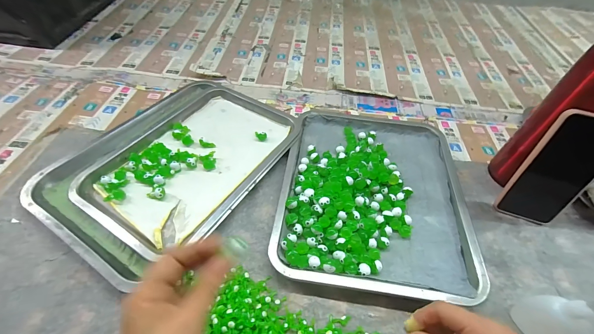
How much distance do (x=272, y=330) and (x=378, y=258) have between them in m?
0.15

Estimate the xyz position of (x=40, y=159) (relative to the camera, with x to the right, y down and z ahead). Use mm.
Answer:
(-397, -12, 432)

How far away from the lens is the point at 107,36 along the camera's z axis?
0.68 metres

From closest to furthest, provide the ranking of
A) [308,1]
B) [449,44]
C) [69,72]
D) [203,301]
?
[203,301]
[69,72]
[449,44]
[308,1]

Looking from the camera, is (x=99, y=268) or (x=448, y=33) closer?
(x=99, y=268)

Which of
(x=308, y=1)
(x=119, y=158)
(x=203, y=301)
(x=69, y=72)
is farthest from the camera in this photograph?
(x=308, y=1)

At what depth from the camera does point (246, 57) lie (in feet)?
2.16

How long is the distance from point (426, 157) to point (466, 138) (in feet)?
0.36

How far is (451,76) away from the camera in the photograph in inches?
25.58

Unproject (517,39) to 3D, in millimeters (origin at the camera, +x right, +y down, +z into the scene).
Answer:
(620, -358, 780)

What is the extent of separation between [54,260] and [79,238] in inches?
1.45

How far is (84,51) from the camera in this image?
25.01 inches

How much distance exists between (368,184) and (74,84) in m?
0.60

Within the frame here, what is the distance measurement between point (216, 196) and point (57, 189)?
21.9 centimetres

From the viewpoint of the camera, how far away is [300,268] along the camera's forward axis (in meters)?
0.33

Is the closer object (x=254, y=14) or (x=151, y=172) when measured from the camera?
(x=151, y=172)

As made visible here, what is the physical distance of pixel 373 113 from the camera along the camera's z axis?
54.9 centimetres

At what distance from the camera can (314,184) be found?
0.40 metres

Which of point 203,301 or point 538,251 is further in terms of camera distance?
point 538,251

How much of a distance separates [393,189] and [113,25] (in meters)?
0.80

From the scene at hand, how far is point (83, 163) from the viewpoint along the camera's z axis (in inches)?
16.35

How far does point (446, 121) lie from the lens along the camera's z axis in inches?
21.45

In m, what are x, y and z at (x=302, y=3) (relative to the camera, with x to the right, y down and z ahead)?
(0.019, -0.507, 0.863)
